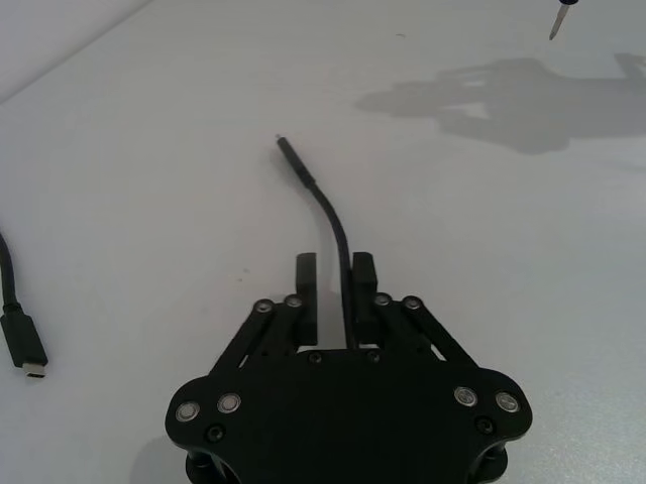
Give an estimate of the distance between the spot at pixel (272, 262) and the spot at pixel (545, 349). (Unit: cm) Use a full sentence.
The vector from the spot at pixel (272, 262) to the spot at pixel (545, 349) has a length of 13.2 centimetres.

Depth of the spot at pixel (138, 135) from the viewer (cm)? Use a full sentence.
The range from the camera to the spot at pixel (138, 135) is 27.8 centimetres.

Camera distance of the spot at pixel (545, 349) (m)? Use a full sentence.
The distance from the camera to the spot at pixel (545, 349) is 0.169 metres.

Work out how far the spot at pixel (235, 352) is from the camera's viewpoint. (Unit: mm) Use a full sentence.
The distance between the lens and the spot at pixel (235, 352) is 133 millimetres.

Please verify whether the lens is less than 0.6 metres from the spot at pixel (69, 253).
Yes.

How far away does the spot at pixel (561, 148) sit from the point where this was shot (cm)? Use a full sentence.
The spot at pixel (561, 148) is at a depth of 23.2 centimetres.

